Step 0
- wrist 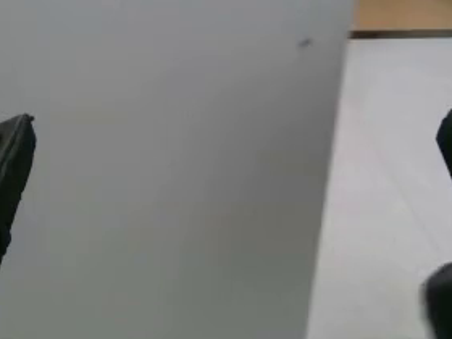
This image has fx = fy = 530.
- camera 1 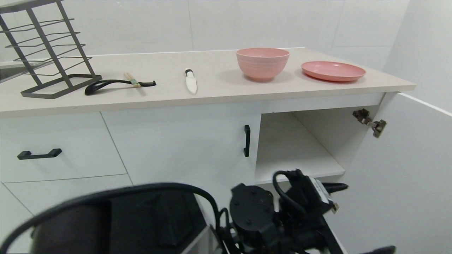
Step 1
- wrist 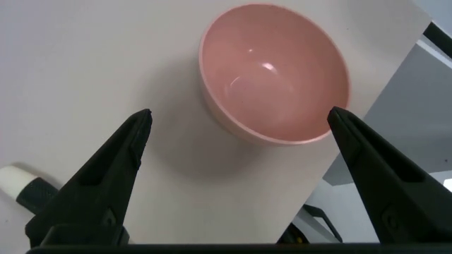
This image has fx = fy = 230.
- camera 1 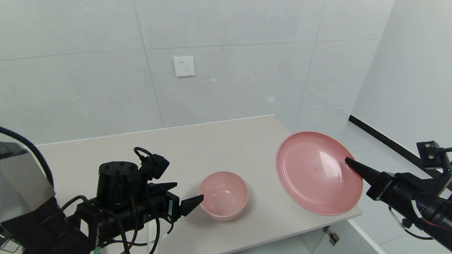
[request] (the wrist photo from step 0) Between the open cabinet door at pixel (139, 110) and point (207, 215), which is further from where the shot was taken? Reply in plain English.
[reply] Measured from the camera, the farther of point (207, 215) and the open cabinet door at pixel (139, 110) is point (207, 215).
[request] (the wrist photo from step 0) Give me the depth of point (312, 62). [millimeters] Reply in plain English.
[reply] From where the picture was taken, point (312, 62) is about 502mm away.
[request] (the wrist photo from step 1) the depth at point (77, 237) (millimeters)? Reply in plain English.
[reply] The range from the camera to point (77, 237) is 64mm.
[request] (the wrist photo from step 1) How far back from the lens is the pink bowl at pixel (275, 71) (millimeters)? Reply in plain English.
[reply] From where the picture was taken, the pink bowl at pixel (275, 71) is about 275mm away.
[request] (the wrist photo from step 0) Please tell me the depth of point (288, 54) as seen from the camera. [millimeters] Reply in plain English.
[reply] Seen from the camera, point (288, 54) lies at a depth of 493mm.
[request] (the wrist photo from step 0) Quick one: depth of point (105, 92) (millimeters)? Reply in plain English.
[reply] The distance between the lens and point (105, 92) is 464mm.
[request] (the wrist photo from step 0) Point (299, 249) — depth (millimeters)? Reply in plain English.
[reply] Looking through the camera, point (299, 249) is about 613mm away.
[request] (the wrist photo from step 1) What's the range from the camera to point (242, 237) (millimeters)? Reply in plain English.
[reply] Point (242, 237) has a depth from the camera of 226mm.
